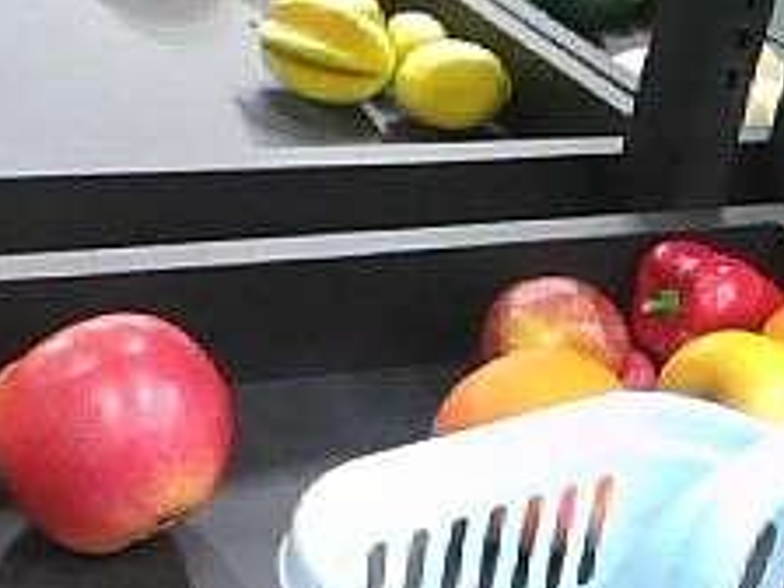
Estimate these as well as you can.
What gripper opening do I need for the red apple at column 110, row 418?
That'd be about 9.2 centimeters.
